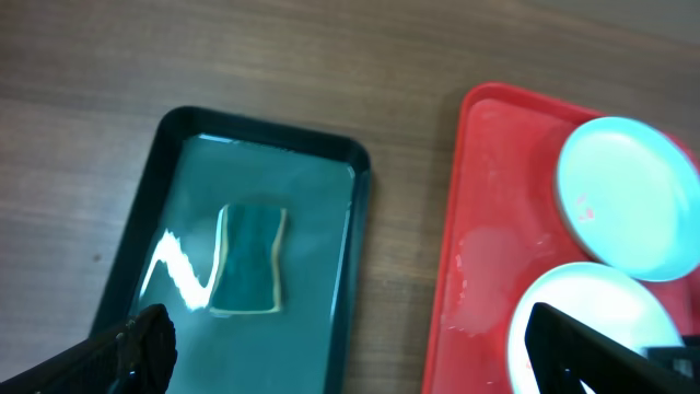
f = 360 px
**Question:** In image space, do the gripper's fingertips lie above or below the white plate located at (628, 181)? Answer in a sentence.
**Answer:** The gripper's fingertips appear below the white plate located at (628, 181) in the shot.

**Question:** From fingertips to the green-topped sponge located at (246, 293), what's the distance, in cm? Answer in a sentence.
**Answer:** The distance from the fingertips to the green-topped sponge located at (246, 293) is 20.7 centimeters.

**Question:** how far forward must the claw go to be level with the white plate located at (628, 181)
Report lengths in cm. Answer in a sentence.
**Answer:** The axial distance from the jaws to the white plate located at (628, 181) is 30.1 centimeters.

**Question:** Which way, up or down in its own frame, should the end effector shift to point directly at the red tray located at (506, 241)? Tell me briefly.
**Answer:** Move the gripper down.

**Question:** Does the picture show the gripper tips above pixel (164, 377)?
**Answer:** Yes.

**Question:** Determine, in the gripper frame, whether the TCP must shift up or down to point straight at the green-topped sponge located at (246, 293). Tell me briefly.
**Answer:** You'd move down.

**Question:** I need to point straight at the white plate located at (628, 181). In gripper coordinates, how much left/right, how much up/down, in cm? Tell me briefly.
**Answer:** You'd move 31.8 centimeters right and 8.7 centimeters down.

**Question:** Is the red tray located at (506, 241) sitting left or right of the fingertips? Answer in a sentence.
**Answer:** Measured against the claw, the red tray located at (506, 241) lies right.

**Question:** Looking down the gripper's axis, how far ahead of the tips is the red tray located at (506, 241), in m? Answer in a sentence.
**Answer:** The forward distance from the fingertips along the gripper's pointing direction to the red tray located at (506, 241) is 0.234 meters.

